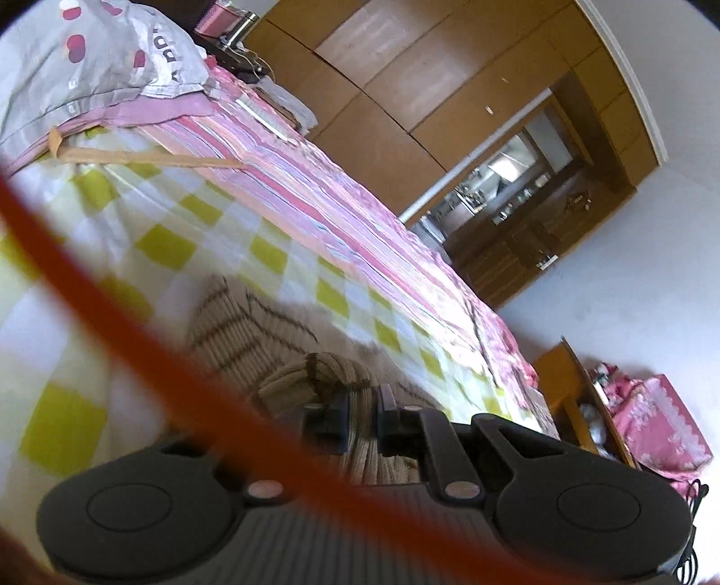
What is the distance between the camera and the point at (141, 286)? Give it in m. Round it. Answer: approximately 0.24 m
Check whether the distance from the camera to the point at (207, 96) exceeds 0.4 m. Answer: yes
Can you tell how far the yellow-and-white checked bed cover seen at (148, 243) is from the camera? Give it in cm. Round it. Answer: approximately 28 cm
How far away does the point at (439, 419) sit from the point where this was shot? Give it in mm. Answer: approximately 96 mm
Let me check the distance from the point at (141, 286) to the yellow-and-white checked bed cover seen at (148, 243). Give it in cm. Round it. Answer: approximately 6 cm
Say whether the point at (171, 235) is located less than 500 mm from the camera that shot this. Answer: yes
